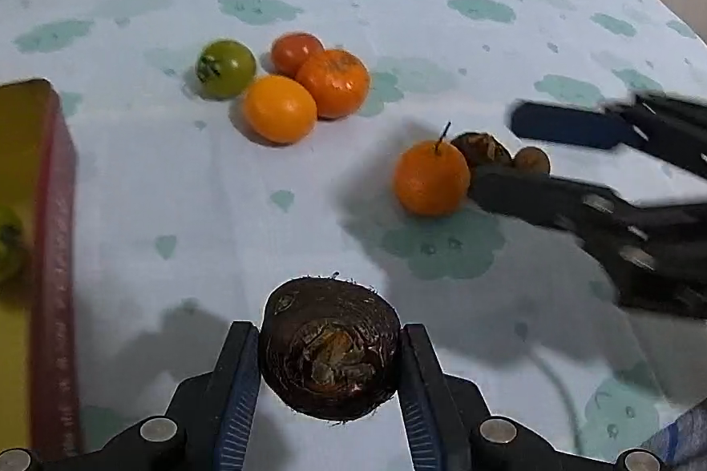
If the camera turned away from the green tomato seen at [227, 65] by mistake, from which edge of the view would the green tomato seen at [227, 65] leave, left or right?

left

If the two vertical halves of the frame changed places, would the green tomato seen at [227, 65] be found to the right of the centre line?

yes

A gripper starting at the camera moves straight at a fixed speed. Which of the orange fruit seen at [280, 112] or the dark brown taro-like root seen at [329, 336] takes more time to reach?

the orange fruit

